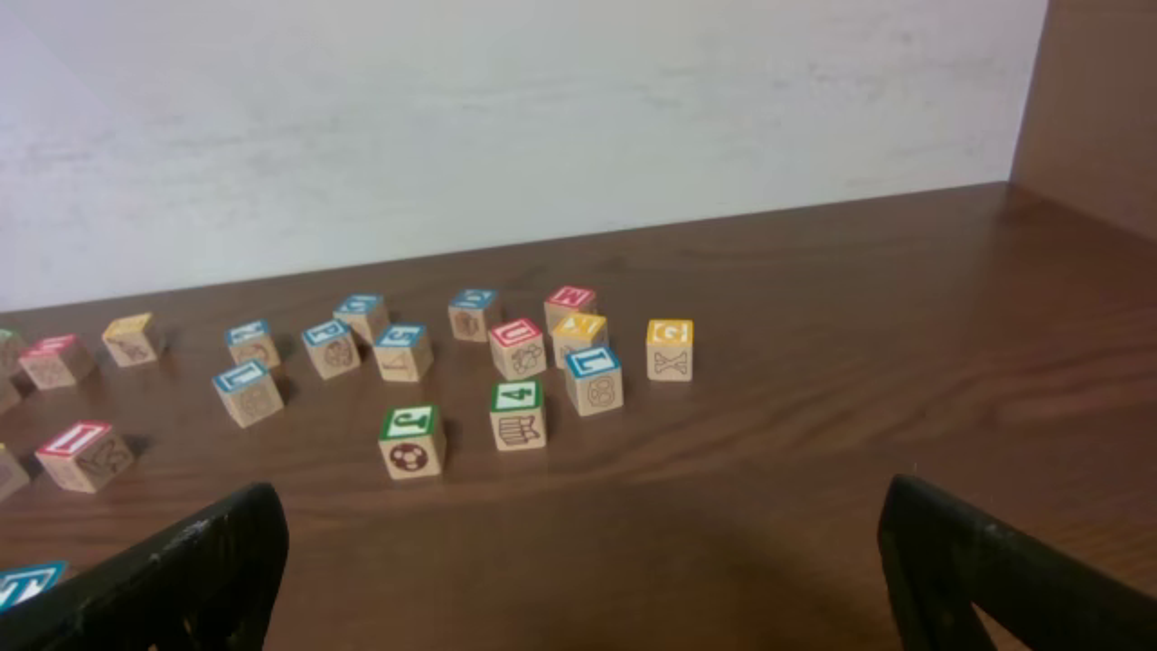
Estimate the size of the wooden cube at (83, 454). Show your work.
Real size: about 4.0 cm
Edges: (67, 432), (105, 483)
Apparent size = sqrt((105 - 67)^2 + (483 - 432)^2) = 64 px
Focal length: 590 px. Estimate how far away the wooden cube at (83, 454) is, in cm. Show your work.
Depth = focal length * real size / apparent size = 590 * 4.0 / 64 = 36.9 cm
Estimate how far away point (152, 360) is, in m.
0.49
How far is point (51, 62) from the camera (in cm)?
49.2
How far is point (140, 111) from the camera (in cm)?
51.8
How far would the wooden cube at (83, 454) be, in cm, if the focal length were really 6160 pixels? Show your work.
Depth = focal length * real size / apparent size = 6160 * 4.0 / 64 = 385.0 cm
